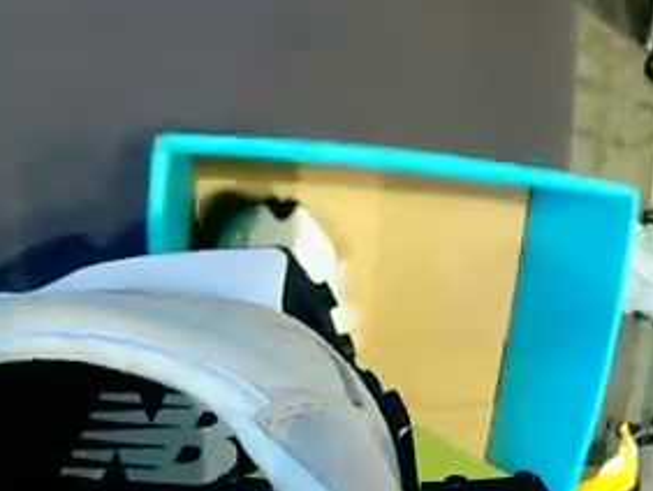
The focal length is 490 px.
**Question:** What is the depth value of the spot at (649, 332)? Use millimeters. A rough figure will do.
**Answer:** It's roughly 1438 millimetres from the lens.

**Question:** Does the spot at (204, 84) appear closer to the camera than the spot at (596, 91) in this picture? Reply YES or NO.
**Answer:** YES

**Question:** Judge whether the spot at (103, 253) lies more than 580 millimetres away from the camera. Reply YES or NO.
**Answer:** NO

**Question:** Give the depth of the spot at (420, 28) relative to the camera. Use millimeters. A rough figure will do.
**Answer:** 378 millimetres.

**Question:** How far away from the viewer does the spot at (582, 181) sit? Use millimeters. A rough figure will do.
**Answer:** Approximately 271 millimetres.

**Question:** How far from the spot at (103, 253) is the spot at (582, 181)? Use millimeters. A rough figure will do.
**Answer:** Somewhere around 355 millimetres.

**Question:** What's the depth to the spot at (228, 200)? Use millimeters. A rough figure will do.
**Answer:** Around 371 millimetres.

